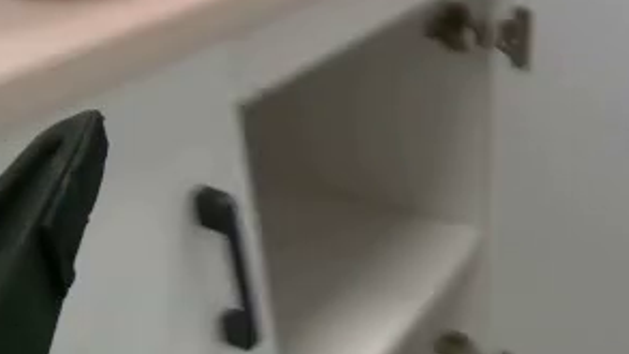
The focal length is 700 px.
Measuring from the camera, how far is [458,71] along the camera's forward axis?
708mm

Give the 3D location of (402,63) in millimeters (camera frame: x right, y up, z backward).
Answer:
(93, 121, -740)

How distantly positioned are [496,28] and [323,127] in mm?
250

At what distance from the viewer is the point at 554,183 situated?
2.349 feet

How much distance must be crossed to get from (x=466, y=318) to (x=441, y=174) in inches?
7.51

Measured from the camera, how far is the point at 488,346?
845 mm

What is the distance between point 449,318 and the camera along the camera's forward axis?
856 millimetres

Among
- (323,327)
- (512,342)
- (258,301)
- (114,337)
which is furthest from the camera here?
(512,342)

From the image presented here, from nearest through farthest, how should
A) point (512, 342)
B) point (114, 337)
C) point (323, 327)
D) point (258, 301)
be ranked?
point (114, 337) → point (258, 301) → point (323, 327) → point (512, 342)

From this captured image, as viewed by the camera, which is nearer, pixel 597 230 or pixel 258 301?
pixel 258 301

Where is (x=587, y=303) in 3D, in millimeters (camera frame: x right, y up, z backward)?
(299, -139, -762)

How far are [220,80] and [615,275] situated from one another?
54.1cm

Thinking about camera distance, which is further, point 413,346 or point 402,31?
point 413,346

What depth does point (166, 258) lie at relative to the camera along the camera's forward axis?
36.3cm

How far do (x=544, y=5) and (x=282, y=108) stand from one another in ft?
1.118

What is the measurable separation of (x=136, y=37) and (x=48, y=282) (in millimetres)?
221

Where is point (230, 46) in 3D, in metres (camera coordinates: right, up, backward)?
(-0.043, 0.068, -0.366)

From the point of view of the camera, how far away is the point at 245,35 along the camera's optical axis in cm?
37.3

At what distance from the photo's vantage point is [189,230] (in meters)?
0.374

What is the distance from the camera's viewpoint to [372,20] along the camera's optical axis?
0.484m

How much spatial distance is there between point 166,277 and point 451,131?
453 millimetres

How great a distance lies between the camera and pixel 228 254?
1.315 feet
